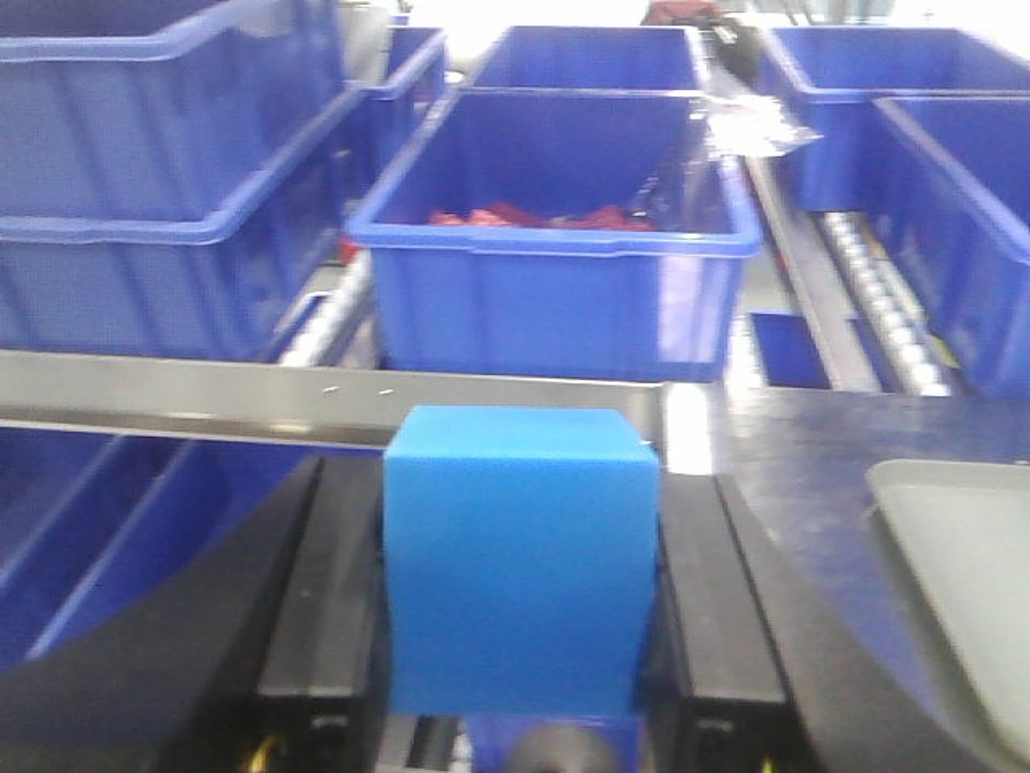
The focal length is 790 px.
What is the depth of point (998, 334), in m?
0.674
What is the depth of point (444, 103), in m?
0.989
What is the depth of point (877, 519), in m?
0.517
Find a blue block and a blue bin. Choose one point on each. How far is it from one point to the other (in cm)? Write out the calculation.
Blue block: pixel (519, 556), depth ≈ 10.0 cm
Blue bin: pixel (556, 242), depth ≈ 64.1 cm
Offset across the image ≈ 12.4 cm
Depth offset = 64.1 - 10.0 = 54.1 cm
Distance = √(offset across the image² + depth offset²) = √(12.4² + 54.1²) = 55.5 cm
